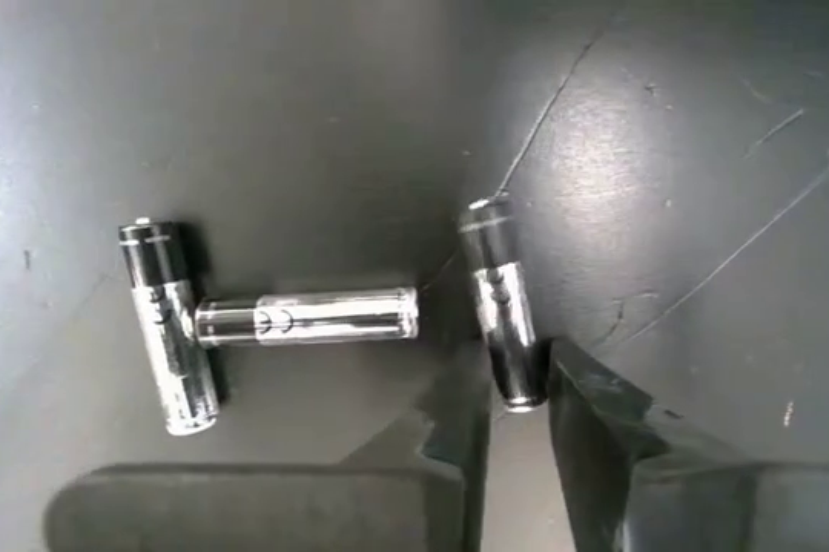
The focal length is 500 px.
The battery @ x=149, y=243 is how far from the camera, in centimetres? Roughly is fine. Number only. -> 10
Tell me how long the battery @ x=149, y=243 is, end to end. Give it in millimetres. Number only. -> 44
